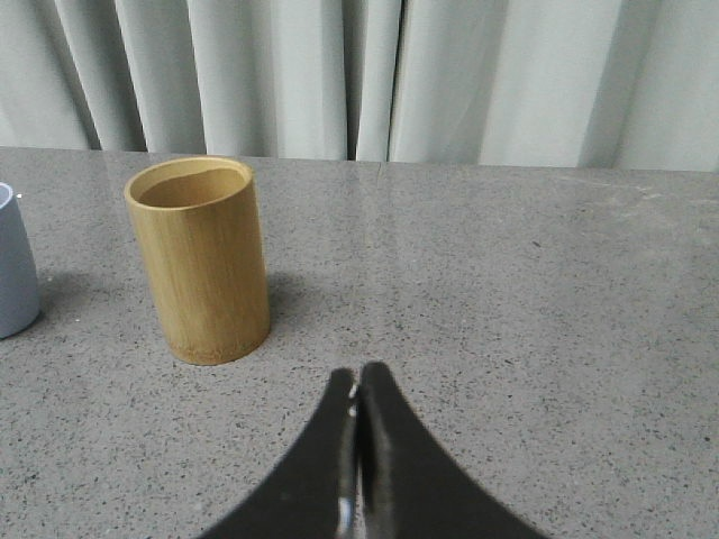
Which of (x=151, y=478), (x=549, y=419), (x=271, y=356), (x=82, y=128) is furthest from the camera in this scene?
(x=82, y=128)

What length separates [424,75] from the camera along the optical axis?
2.113 ft

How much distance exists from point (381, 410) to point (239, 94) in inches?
26.47

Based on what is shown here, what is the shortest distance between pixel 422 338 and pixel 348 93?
384 millimetres

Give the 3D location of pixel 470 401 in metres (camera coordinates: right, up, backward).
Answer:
(0.076, -0.096, -0.369)

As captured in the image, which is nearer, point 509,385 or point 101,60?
point 509,385

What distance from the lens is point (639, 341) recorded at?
41.7cm

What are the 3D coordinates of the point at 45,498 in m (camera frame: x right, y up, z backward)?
(-0.174, -0.135, -0.312)

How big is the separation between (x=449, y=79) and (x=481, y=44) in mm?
51

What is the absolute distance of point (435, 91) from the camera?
658mm

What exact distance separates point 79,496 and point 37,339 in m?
0.158

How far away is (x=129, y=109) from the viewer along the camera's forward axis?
29.52 inches

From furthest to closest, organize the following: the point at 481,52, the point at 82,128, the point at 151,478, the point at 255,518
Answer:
the point at 82,128
the point at 481,52
the point at 151,478
the point at 255,518

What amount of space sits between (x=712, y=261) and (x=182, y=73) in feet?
2.080

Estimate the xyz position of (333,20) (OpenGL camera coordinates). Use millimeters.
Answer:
(-26, 268, -631)

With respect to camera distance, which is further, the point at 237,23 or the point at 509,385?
the point at 237,23

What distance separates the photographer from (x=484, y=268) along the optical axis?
0.500 m

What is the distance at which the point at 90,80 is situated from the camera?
702 millimetres

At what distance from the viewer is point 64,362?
0.404 m

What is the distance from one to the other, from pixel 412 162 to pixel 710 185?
1.118 feet

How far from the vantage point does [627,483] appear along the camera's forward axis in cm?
31.6

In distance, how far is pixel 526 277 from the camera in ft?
1.601

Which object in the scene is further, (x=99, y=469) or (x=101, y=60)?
(x=101, y=60)
